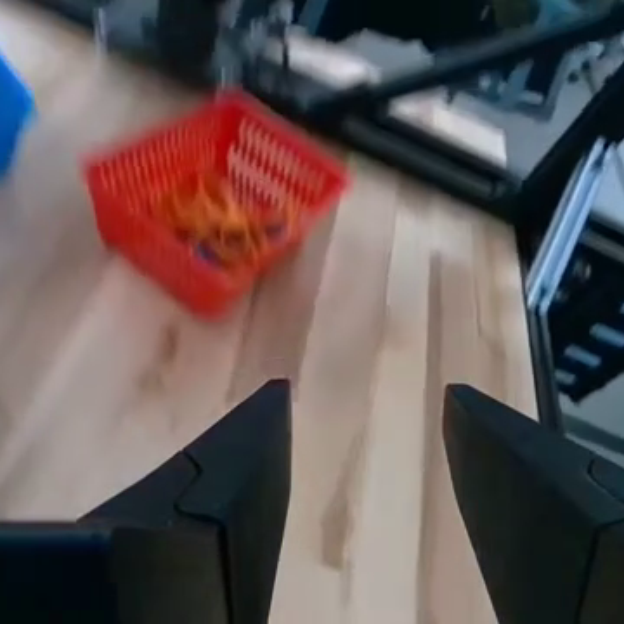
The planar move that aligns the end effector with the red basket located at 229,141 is 0.077 m to the left and 0.036 m up.
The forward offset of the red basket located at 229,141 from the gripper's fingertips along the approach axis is 0.354 m.
